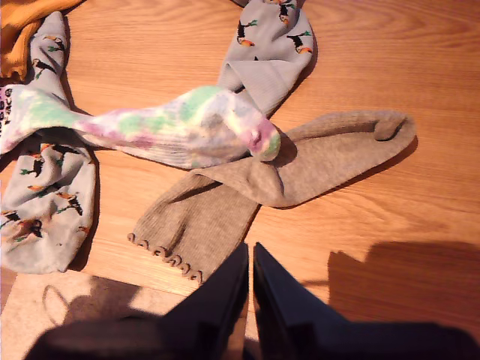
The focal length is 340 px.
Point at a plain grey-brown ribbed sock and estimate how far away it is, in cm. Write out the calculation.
Pixel: (200, 219)
Opposite edges: (154, 254), (372, 111)
Span in the image = sqrt((372 - 154)^2 + (254 - 111)^2) = 261 px
Real span ≈ 20.2 cm
Depth = focal length * real span / span in the image = 340 * 20.2 / 261 = 26.3 cm
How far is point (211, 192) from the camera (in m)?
0.29
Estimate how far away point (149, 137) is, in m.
0.24
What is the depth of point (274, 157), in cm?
25.2
